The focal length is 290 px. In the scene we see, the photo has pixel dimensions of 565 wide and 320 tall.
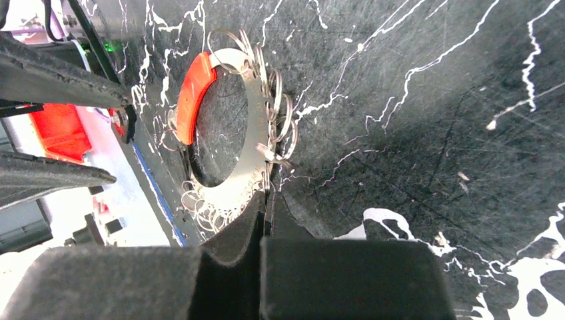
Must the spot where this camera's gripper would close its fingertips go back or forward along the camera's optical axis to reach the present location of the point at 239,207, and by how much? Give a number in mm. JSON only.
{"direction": "forward", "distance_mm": 52}

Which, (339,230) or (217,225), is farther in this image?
(217,225)

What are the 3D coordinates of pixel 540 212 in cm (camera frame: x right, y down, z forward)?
(7.0, 1.3, 7.8)

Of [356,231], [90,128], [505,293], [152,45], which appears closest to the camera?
[505,293]

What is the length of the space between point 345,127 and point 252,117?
0.190 ft

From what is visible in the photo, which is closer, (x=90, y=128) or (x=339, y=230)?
(x=339, y=230)

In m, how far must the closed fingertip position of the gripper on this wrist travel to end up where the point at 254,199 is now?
0.022

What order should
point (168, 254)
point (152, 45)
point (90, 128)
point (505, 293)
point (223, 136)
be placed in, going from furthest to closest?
point (90, 128)
point (152, 45)
point (223, 136)
point (505, 293)
point (168, 254)

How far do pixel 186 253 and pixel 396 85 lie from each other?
0.087 m

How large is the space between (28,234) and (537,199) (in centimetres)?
249.3

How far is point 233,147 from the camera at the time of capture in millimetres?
183

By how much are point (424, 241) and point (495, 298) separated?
0.087ft

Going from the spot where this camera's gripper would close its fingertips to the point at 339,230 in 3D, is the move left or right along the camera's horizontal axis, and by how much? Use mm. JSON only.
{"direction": "right", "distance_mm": 35}

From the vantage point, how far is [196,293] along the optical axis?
3.4 centimetres

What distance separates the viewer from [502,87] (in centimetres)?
7.5

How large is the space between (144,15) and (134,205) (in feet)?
1.136

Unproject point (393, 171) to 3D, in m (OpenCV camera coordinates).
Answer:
(0.041, 0.003, 0.106)

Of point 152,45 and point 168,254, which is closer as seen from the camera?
point 168,254

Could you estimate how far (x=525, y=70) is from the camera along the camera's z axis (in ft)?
0.231

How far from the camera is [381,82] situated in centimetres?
9.9

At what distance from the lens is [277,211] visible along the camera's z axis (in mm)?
110

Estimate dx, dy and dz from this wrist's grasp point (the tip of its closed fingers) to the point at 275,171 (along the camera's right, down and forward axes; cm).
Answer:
(0.4, -1.3, 1.0)

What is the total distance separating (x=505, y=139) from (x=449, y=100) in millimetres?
18

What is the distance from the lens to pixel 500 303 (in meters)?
0.094

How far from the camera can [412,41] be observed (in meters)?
0.087

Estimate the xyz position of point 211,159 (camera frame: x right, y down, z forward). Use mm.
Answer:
(-52, -3, 211)

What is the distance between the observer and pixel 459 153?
0.088 m
